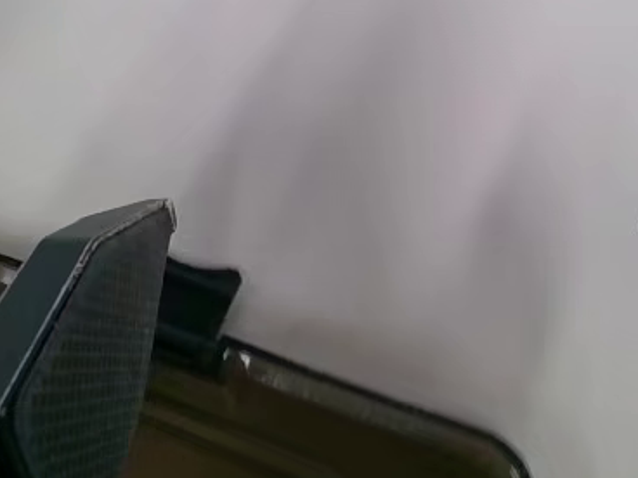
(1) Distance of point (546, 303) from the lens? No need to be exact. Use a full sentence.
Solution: Measured from the camera, point (546, 303) is 16 cm away.
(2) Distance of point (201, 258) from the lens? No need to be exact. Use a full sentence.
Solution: Measured from the camera, point (201, 258) is 18 cm away.
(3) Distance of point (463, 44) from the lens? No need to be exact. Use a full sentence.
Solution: Measured from the camera, point (463, 44) is 19 cm away.
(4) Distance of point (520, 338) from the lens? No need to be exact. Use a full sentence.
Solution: Measured from the camera, point (520, 338) is 16 cm away.
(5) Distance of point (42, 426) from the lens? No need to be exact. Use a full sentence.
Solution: Measured from the camera, point (42, 426) is 6 cm away.
